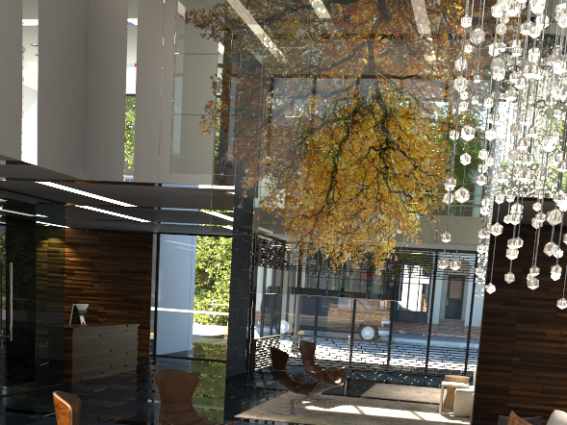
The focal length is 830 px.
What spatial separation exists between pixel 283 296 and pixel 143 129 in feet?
8.04

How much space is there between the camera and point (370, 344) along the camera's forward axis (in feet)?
29.8

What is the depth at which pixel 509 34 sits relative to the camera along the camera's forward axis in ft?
26.8

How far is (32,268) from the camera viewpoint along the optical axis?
40.3 ft

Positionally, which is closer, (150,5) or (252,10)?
(252,10)

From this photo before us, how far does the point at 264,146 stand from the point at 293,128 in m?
0.33

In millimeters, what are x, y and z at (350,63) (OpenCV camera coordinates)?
(637, -1340, 8496)

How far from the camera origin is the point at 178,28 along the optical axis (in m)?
8.93

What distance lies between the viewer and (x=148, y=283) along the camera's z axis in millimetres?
19115

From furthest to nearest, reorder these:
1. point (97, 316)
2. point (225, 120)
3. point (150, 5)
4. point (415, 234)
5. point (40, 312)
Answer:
point (97, 316)
point (40, 312)
point (150, 5)
point (225, 120)
point (415, 234)

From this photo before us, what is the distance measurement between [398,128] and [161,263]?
1193 centimetres

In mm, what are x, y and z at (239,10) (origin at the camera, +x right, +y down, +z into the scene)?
(-423, -1862, 8803)

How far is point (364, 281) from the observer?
825 centimetres

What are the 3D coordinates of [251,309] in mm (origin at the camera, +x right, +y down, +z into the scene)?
(-361, 1067, 9433)

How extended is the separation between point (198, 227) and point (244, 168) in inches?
326

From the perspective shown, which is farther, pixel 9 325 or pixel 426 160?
pixel 9 325

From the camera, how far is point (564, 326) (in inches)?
449

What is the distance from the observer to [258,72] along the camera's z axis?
8.70 m

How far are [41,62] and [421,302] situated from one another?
4609mm

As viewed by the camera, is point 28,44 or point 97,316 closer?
point 28,44

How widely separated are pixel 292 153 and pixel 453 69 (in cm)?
167

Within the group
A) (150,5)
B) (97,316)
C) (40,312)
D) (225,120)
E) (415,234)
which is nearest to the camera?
(415,234)

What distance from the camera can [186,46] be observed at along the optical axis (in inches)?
350
